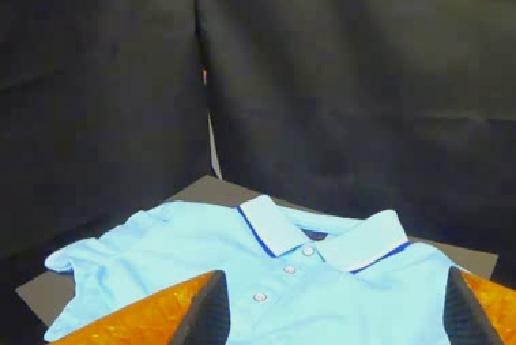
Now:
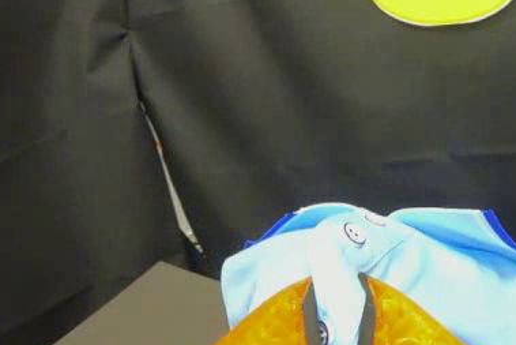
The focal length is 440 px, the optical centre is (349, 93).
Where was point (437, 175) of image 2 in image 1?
[471, 135]
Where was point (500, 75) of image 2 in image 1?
out of view
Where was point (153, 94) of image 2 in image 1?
[209, 25]
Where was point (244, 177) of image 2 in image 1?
[283, 115]
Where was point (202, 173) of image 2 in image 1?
[241, 110]
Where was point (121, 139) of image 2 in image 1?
[168, 68]
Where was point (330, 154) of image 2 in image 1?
[372, 102]
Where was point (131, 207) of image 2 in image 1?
[163, 138]
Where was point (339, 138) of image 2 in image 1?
[383, 88]
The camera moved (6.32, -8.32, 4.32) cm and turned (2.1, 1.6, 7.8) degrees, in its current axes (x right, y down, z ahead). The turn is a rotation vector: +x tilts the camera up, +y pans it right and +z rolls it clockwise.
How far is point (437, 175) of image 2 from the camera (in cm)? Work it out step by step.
Match in image 1: (471, 135)
Lens distortion: too large to triangulate
Depth: about 79.0 cm
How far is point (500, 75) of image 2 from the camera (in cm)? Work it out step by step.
Match in image 1: out of view, so can't triangulate
Depth: about 70.5 cm
